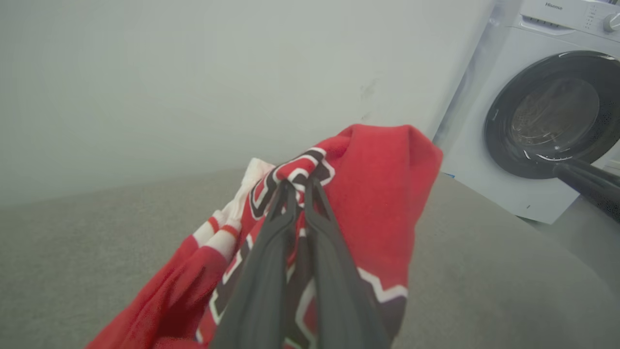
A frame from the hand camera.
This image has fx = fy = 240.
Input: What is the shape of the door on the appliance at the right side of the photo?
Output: The door is round.
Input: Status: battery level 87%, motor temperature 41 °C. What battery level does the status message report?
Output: The status message reports a battery level of 87%.
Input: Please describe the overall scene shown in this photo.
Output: A dark gripper extends from the bottom of the view toward a red cloth with white and dark patterning. Behind it are a grey floor and a plain, pale wall. A white front-loading washing machine stands at the right, partly out of view.
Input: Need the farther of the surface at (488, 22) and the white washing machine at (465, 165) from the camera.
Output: The white washing machine at (465, 165) is more distant.
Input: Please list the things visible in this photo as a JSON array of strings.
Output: ["patterned cloth", "gripper", "washing machine", "wall", "floor"]
